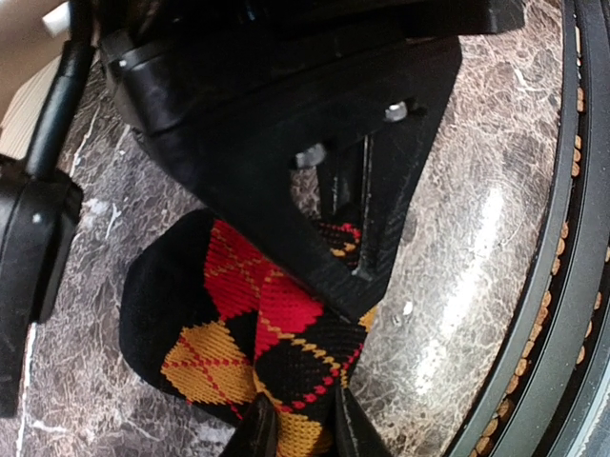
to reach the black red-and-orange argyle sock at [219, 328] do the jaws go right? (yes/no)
no

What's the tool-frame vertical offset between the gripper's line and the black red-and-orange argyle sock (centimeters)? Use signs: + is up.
0.8

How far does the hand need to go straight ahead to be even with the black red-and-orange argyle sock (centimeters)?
2.4

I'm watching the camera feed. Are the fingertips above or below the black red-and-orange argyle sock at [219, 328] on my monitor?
below

